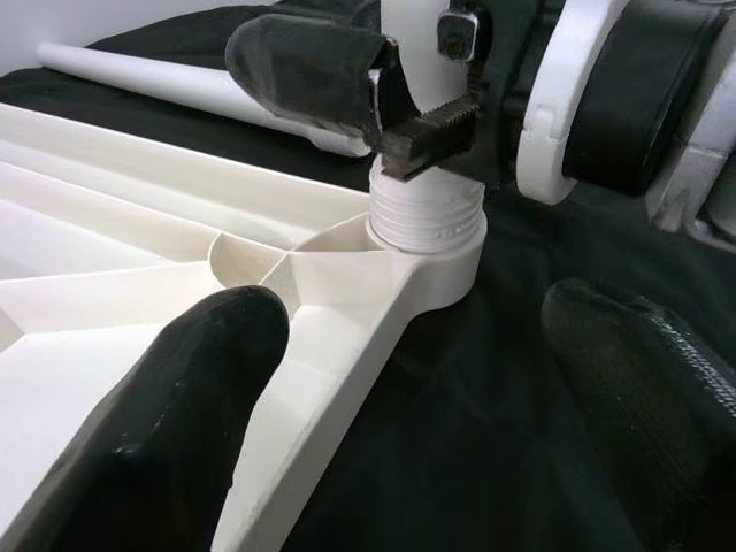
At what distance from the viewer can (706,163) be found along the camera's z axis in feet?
0.31

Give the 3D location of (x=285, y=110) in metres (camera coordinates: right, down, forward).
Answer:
(-0.022, -0.042, 0.120)

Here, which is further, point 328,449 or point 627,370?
point 328,449

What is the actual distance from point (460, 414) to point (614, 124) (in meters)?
0.12

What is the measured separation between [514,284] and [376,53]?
0.521 ft

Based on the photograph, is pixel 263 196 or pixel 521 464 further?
pixel 263 196

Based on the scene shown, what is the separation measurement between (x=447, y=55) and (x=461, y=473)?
0.13 m

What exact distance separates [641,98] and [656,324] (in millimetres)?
51

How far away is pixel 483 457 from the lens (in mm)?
167

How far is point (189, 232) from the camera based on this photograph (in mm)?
235

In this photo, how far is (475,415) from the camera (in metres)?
0.18

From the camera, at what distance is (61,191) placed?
264 millimetres

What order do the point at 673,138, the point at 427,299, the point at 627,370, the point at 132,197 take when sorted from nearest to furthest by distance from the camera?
the point at 627,370, the point at 673,138, the point at 427,299, the point at 132,197

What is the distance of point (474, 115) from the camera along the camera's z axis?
4.38 inches

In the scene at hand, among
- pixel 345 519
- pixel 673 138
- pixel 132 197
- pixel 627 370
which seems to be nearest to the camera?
pixel 627 370

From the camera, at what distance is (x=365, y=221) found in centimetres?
20.5

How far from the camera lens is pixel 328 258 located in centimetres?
19.9

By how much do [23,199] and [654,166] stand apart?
324 mm

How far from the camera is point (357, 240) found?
0.687 feet

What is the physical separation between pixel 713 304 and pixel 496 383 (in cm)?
11.8

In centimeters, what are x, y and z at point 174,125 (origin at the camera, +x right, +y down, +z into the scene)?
(-14.9, -11.2, 35.3)

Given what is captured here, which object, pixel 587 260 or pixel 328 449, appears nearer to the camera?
pixel 328 449

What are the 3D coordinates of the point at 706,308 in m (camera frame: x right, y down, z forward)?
(0.156, 0.016, 0.216)
